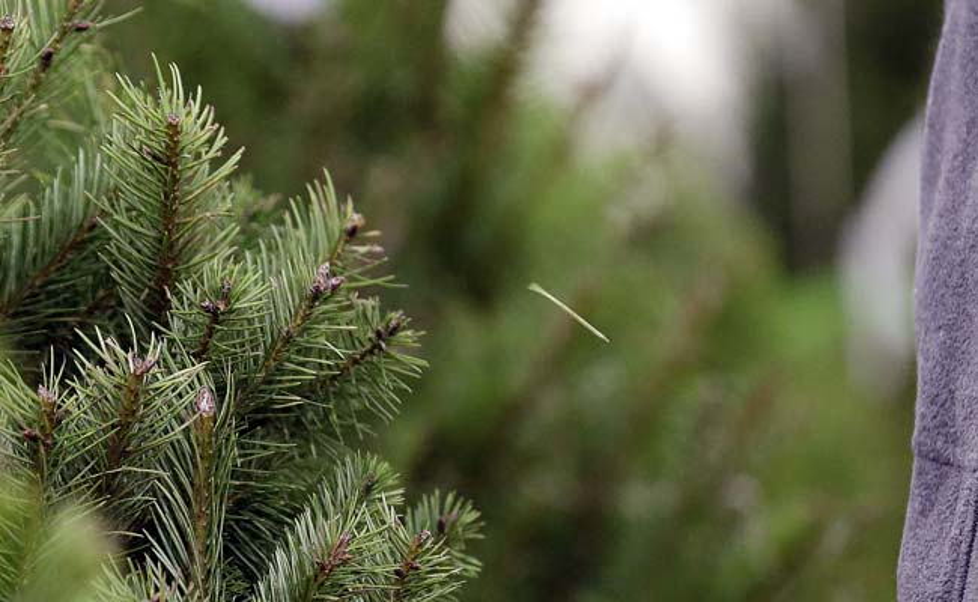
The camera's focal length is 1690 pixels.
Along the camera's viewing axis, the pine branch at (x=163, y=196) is 48.3 centimetres out.
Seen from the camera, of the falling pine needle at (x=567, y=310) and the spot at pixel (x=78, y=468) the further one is the falling pine needle at (x=567, y=310).
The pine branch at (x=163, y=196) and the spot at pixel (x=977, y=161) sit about 24.6 centimetres from each other.
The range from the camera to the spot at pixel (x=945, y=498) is 49.8 centimetres.
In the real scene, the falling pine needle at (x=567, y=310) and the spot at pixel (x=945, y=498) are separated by 12.6 centimetres, point to point.
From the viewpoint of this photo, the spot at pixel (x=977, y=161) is 52.0 centimetres away.
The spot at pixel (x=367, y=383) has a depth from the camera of 50.9 centimetres.
